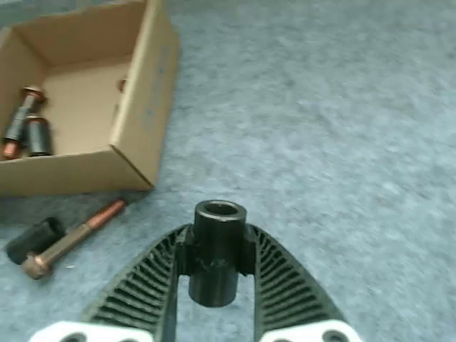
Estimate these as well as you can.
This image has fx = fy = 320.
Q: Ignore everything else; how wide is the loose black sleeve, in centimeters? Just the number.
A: 1.9
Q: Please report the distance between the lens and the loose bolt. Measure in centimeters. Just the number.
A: 21.6
